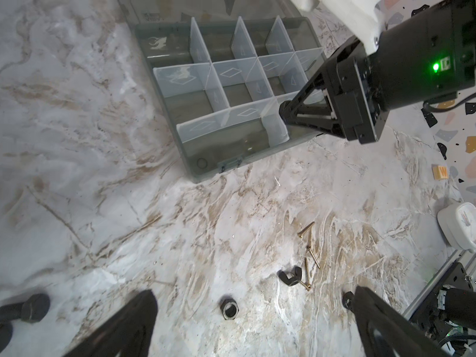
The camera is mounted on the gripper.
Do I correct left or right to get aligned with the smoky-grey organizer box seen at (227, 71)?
left
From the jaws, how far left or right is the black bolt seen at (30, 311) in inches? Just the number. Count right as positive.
-8.3
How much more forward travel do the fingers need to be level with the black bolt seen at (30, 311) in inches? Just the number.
2.4
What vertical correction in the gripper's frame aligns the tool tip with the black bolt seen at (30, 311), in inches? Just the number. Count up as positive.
-3.7
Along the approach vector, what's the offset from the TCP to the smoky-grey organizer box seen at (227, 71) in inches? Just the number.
10.7
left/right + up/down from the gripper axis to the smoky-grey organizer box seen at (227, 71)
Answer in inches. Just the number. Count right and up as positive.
(-1.5, 3.9)
